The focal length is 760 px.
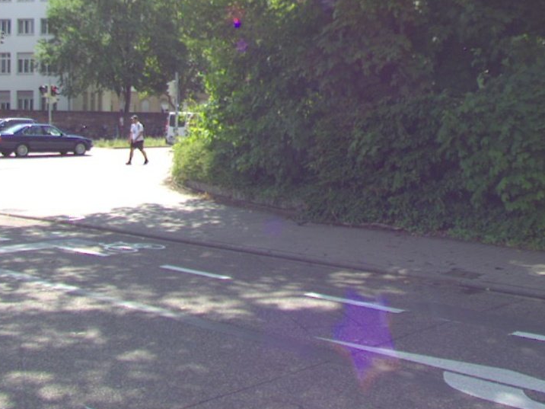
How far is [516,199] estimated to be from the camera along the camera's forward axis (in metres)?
9.88

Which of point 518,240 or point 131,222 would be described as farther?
point 131,222

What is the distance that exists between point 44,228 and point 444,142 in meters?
6.05

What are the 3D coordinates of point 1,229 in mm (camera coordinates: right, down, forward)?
(-4010, 354, 11239)

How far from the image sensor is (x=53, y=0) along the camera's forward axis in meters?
61.5

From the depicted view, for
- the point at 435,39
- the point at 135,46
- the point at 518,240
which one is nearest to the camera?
the point at 518,240

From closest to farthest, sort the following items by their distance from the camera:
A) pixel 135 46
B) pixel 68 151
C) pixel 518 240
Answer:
pixel 518 240 < pixel 68 151 < pixel 135 46

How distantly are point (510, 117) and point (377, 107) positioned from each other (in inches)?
81.2

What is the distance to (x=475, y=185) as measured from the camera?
10.0m

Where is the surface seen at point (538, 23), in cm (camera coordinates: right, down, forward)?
(454, -300, 1288)

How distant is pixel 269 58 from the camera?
13.0 m

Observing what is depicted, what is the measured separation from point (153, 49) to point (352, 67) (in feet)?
167

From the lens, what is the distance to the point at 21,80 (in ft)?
227

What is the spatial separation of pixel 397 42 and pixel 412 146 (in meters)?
1.47

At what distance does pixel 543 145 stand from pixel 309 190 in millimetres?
3920

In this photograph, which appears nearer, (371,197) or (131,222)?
(371,197)

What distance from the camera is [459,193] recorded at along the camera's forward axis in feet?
36.6

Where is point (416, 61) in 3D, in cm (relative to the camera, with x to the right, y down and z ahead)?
(215, -207, 1123)

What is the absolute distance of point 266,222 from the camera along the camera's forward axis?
38.3 ft

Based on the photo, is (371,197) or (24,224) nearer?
(371,197)

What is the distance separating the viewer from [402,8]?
10616 mm

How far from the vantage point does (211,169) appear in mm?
15075

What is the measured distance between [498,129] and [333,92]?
109 inches
